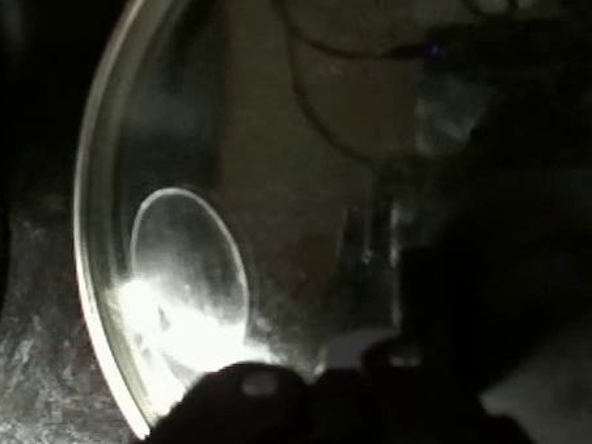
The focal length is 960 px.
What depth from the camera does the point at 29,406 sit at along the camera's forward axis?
0.257 metres

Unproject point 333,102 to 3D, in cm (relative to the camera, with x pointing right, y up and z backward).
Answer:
(0.8, 2.6, -21.1)

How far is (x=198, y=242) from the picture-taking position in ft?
0.735

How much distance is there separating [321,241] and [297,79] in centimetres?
3.8

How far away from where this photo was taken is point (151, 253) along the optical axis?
22.2 centimetres

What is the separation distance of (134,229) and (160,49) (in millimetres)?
41

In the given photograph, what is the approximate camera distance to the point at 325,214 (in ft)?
0.723

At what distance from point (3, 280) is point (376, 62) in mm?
106

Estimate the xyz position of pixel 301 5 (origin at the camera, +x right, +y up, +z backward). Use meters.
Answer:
(0.002, 0.046, -0.205)

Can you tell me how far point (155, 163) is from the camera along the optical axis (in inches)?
8.67

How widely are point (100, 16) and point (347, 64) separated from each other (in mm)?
57

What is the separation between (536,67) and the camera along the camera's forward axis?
0.202 meters

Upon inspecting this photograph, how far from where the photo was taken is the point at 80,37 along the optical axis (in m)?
0.222

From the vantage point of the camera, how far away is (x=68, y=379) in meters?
0.252

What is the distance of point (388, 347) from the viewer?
0.127 metres

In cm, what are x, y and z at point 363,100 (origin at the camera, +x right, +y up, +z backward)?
(1.5, 2.7, -21.0)
